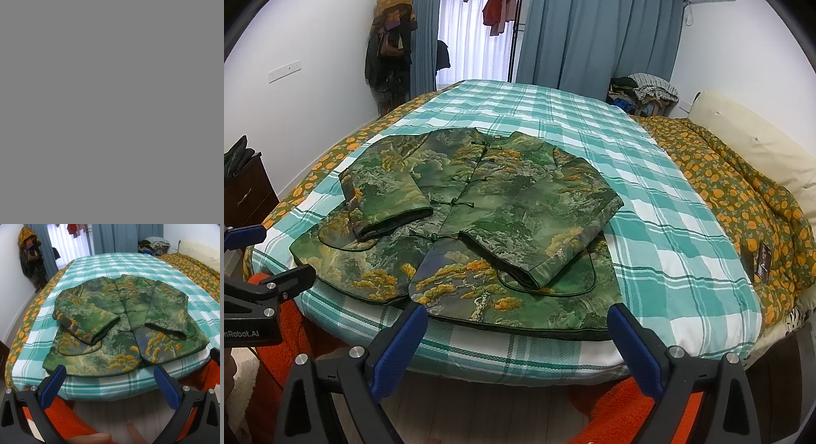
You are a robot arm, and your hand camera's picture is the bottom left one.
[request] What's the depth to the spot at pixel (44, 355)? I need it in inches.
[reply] Maybe 11.0 inches.
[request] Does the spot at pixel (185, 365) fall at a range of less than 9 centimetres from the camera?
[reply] no
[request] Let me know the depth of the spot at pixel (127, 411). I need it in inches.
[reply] Estimated at 22.4 inches.
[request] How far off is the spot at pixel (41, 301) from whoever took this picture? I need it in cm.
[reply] Somewhere near 55.0 centimetres.
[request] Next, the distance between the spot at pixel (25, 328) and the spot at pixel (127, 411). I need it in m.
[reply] roughly 0.807 metres
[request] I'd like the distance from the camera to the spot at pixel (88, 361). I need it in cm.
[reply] Approximately 23.7 centimetres.
